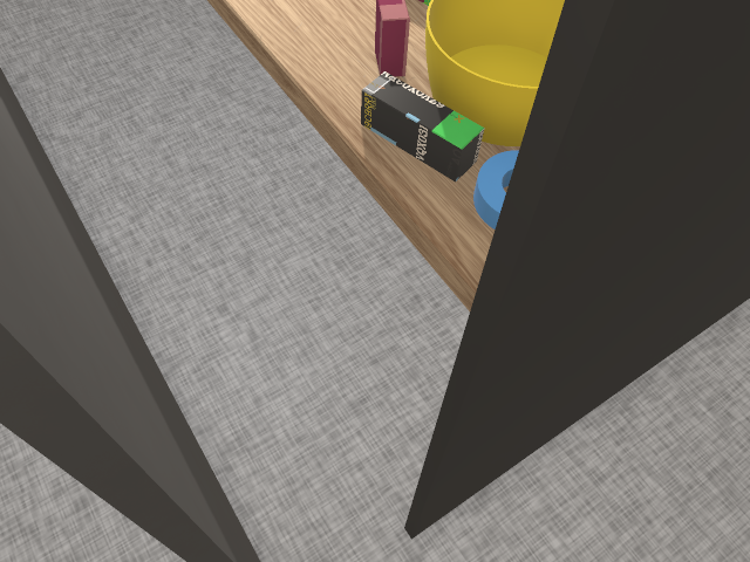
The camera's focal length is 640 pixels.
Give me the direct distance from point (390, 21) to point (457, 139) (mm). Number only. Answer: 118
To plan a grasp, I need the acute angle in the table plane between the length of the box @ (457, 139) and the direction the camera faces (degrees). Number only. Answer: 53
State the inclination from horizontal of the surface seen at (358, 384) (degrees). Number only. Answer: 0
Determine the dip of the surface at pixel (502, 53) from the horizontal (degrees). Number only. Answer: 0
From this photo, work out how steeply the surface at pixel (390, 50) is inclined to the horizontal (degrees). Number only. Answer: 90
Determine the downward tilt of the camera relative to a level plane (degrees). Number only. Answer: 58
